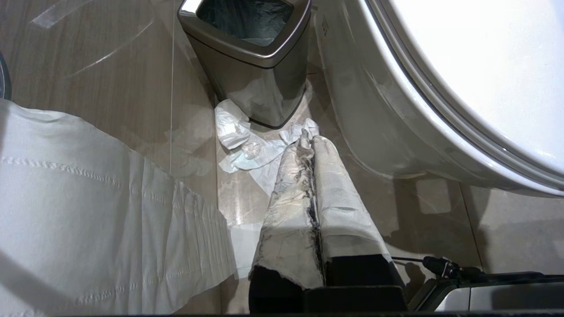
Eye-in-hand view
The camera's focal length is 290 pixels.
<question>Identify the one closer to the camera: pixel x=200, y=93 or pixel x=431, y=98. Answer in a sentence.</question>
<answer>Pixel x=431, y=98 is closest.</answer>
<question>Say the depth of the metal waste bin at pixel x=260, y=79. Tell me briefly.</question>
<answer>About 556 mm.</answer>
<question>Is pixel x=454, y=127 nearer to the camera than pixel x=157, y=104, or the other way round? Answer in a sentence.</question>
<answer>Pixel x=454, y=127 is closer.</answer>
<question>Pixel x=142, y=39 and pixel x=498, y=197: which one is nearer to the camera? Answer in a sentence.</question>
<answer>Pixel x=142, y=39 is nearer the lens.</answer>
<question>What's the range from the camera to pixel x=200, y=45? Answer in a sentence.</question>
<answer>The camera is 553 mm from pixel x=200, y=45.</answer>
